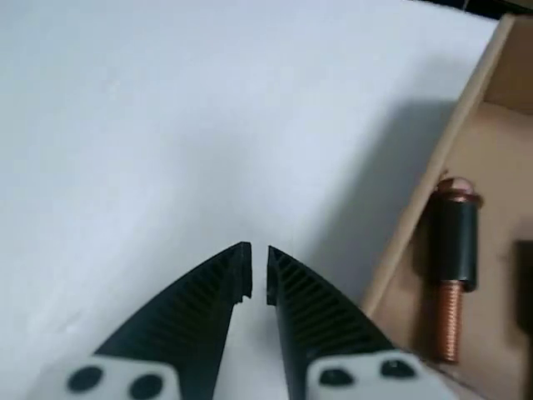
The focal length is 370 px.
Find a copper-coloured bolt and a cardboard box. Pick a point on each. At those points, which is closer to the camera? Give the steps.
Copper-coloured bolt: pixel (455, 199), depth ≈ 15.7 cm
Cardboard box: pixel (485, 145), depth ≈ 19.0 cm
Depths: 15.7 < 19.0
Closer to the camera: copper-coloured bolt
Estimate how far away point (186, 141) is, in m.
0.219
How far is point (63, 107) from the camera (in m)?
0.248
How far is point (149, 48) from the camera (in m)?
0.271
